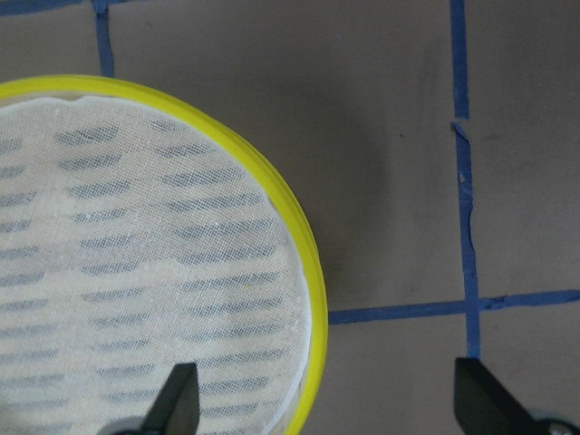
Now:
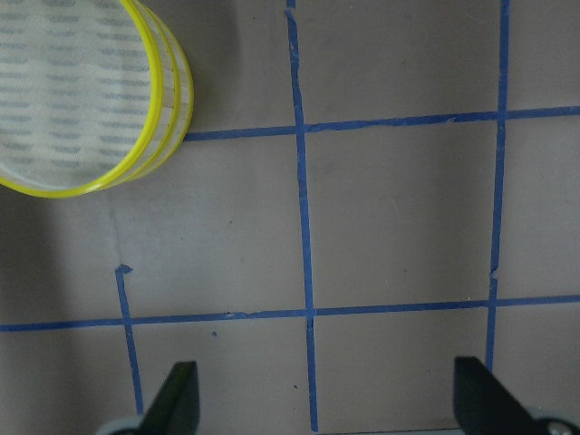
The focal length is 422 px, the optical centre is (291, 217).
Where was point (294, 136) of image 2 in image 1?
[462, 316]
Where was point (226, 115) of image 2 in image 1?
[351, 287]
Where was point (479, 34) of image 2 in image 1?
out of view
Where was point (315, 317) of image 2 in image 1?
out of view
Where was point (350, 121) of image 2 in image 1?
[553, 291]
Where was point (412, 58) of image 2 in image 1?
out of view
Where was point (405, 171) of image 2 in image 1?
out of view
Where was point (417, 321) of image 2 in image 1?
out of view
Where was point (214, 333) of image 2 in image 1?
out of view
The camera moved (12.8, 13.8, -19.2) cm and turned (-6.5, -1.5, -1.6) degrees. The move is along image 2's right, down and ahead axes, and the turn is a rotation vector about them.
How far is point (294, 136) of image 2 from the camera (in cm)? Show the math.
Same point in image 1: (462, 316)
Lens distortion: small
Without the rotation = (462, 316) rotated by (6.5, 1.5, 1.6) degrees = (469, 272)
Shift in x = 469 − 294 = 175 px
Pixels from centre = 469 − 291 = 178 px
Depth = (focal length × move right − pixels from centre × move ahead) / shift = (422 × 12.8 − 178 × (-19.2)) / 175 = (5401.6 − (-3417.6)) / 175 = 8819.2 / 175 = 50.4 cm
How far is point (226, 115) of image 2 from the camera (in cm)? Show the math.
Same point in image 1: (351, 287)
Lens distortion: small
Without the rotation = (351, 287) rotated by (6.5, 1.5, 1.6) degrees = (360, 240)
Shift in x = 360 − 226 = 134 px
Pixels from centre = 360 − 291 = 69 px
Depth = (focal length × move right − pixels from centre × move ahead) / shift = (422 × 12.8 − 69 × (-19.2)) / 134 = (5401.6 − (-1324.8)) / 134 = 6726.4 / 134 = 50.2 cm
